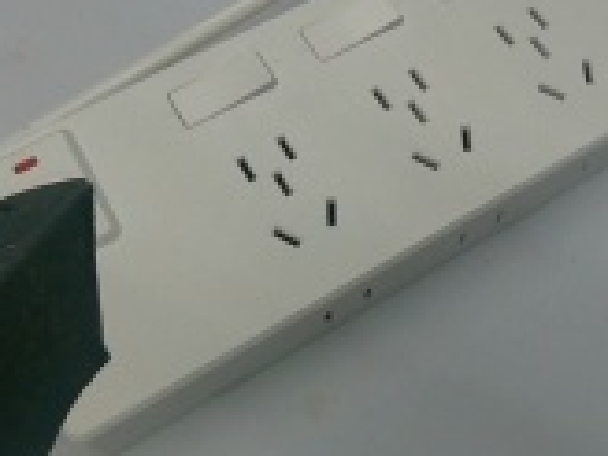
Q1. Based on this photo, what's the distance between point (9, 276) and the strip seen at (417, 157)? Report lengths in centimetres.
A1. around 15.7 centimeters

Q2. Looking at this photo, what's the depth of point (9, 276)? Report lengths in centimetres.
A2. around 7.8 centimeters

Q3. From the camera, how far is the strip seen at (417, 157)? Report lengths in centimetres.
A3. around 22.1 centimeters

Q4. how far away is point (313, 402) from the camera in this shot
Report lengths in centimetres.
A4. around 22.1 centimeters

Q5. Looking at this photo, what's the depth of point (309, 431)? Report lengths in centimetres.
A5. around 21.8 centimeters

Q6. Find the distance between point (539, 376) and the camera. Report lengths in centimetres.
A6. around 22.2 centimeters

